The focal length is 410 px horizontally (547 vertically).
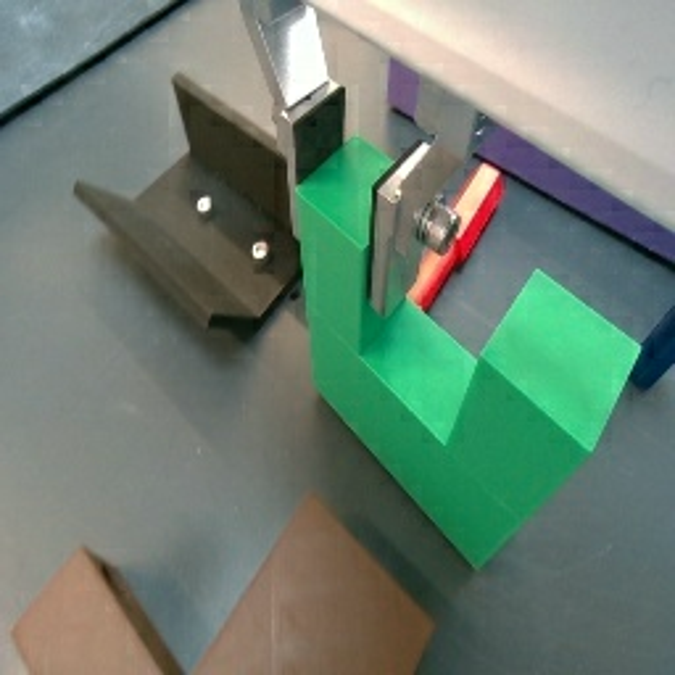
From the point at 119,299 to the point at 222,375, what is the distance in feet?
0.266

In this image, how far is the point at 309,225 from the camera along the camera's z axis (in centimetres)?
14.3

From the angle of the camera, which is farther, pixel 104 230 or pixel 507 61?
pixel 104 230

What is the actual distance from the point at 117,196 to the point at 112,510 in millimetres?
150

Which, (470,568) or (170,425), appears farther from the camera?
(170,425)

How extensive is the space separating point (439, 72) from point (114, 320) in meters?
0.226

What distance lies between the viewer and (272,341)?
235 mm

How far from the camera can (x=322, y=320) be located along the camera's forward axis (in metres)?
0.172

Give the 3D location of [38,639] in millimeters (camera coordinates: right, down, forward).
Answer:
(-105, 82, 147)

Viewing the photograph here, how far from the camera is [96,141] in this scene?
316 millimetres

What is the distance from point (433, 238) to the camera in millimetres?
116

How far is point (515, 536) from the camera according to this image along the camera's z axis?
0.187m

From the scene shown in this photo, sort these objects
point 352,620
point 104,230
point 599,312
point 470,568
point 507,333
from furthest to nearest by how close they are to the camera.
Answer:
point 104,230 → point 599,312 → point 470,568 → point 352,620 → point 507,333

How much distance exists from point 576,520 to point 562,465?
0.344ft

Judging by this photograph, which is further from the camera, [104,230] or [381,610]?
[104,230]

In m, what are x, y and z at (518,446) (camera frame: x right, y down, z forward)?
(0.054, 0.024, 0.117)

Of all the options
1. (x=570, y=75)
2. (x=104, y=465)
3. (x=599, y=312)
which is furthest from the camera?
(x=599, y=312)

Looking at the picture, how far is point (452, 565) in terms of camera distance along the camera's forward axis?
18.2cm

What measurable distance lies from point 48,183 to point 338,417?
0.832ft

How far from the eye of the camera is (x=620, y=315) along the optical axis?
23.6 cm

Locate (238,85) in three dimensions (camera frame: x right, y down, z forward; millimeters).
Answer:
(-76, -158, 342)

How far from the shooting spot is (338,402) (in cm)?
20.4

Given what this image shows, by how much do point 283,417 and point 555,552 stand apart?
0.136 meters
